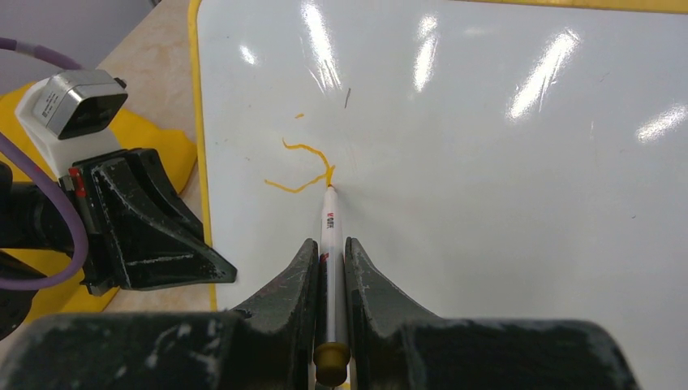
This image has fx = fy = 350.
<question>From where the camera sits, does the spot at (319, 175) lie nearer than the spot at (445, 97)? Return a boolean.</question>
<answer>False</answer>
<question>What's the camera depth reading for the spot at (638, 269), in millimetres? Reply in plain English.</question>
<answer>It's about 177 millimetres away.</answer>
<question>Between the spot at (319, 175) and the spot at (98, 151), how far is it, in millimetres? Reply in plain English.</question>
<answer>It's about 177 millimetres.</answer>
